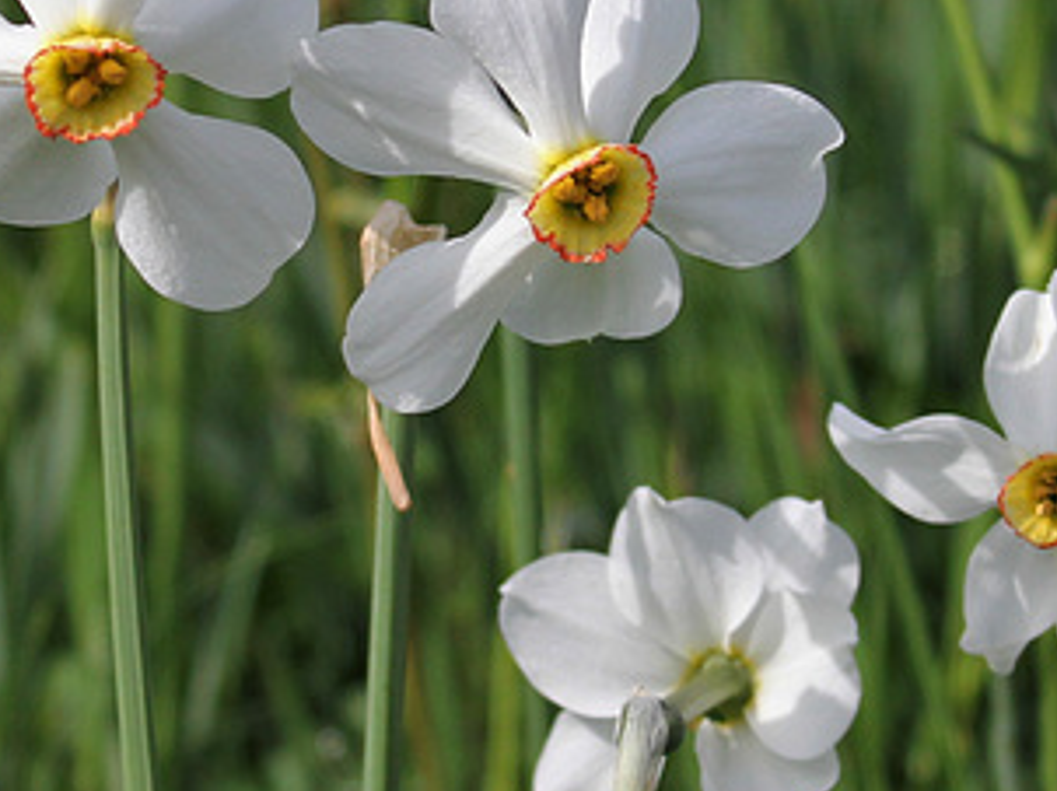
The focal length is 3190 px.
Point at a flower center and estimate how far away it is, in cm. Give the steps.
Location: (92, 85)
Edge pixels: (29, 92), (166, 78)
Size in the image = sqrt((166 - 29)^2 + (92 - 78)^2) = 138 px
Real size ≈ 1.2 cm
Depth = focal length * real size / size in the image = 3190 * 1.2 / 138 = 27.7 cm
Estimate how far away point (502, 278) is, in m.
0.29
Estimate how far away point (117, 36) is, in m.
0.29
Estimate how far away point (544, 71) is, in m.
0.29
